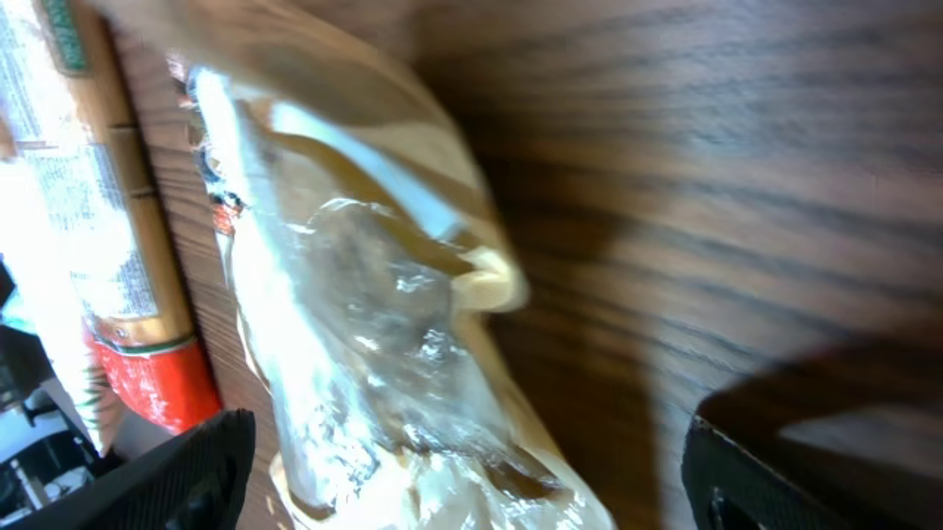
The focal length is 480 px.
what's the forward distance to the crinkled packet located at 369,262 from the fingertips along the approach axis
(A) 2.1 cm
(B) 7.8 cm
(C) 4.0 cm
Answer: A
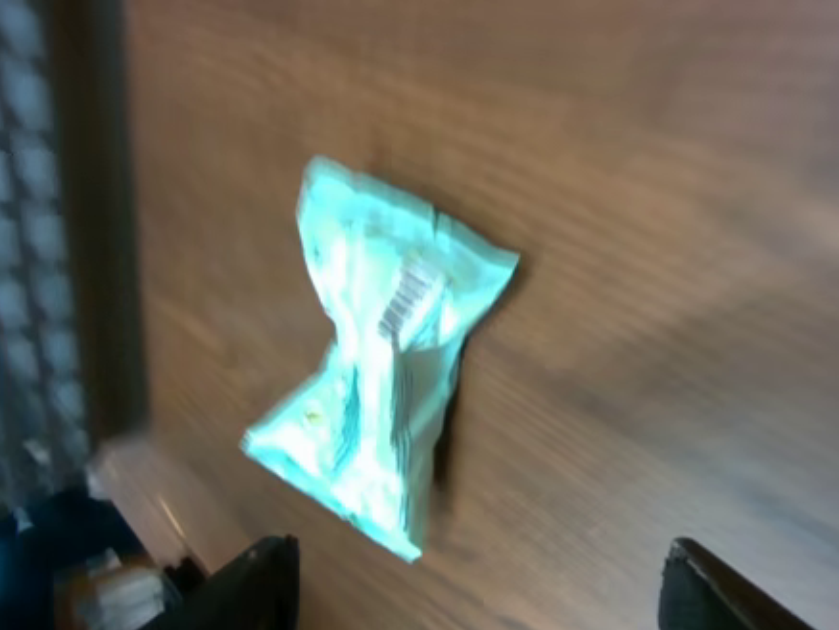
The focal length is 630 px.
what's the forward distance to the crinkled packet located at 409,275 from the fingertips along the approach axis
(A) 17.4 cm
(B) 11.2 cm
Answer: B
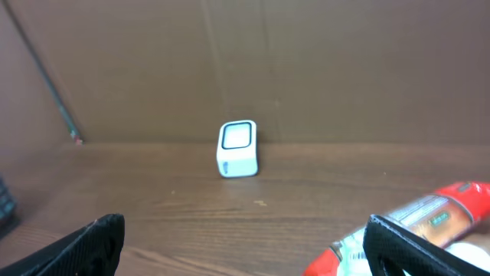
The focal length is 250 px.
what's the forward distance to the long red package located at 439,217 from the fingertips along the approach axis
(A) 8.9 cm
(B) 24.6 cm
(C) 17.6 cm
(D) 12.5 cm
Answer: C
